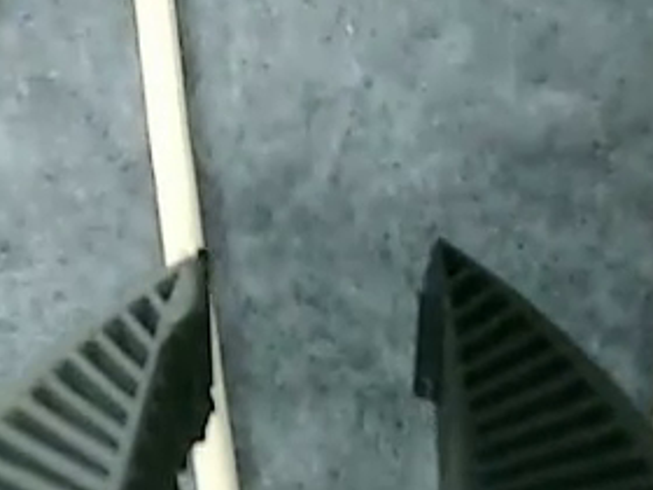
- measured depth of pixel (420, 89): 6 inches
- pixel (246, 129) distance from viewpoint: 6 inches
- est. distance pixel (633, 465) to the wooden chopstick @ (159, 85): 3 inches
- Euclidean distance pixel (420, 89) to pixel (162, 248): 2 inches
- sensor-to-wooden chopstick @ (159, 85) distance: 6 inches
- pixel (120, 15) observed depth: 6 inches
- farther from lens, pixel (420, 439) or pixel (633, 465): Pixel (420, 439)
